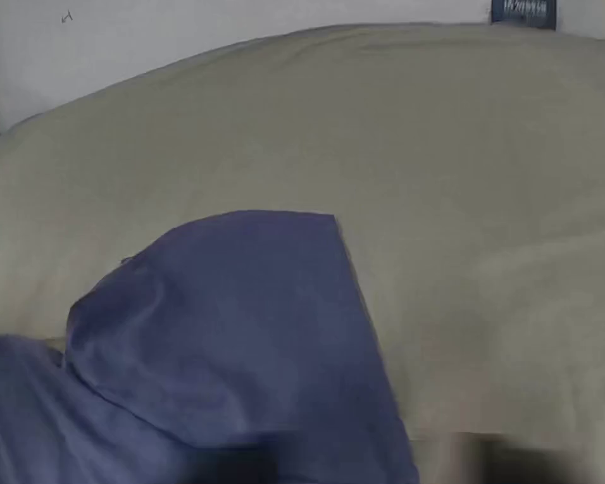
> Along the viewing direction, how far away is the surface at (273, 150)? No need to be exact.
14 inches
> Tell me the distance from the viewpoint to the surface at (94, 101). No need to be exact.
32 inches
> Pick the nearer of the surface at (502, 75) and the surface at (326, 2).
The surface at (502, 75)
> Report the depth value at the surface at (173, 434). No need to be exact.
8 inches
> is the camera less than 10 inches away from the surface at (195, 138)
No
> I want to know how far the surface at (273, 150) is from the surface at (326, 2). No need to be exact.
27 inches
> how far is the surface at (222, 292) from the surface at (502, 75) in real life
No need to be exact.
17 inches
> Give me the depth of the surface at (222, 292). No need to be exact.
10 inches
